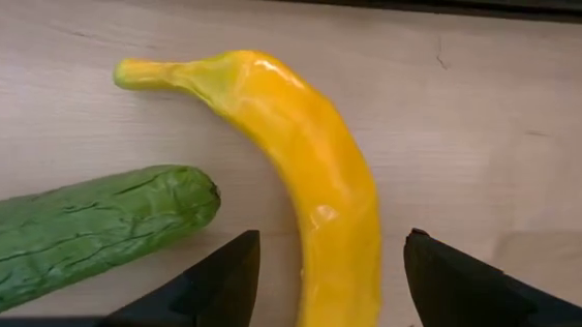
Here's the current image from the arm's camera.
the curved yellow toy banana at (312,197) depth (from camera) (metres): 0.11
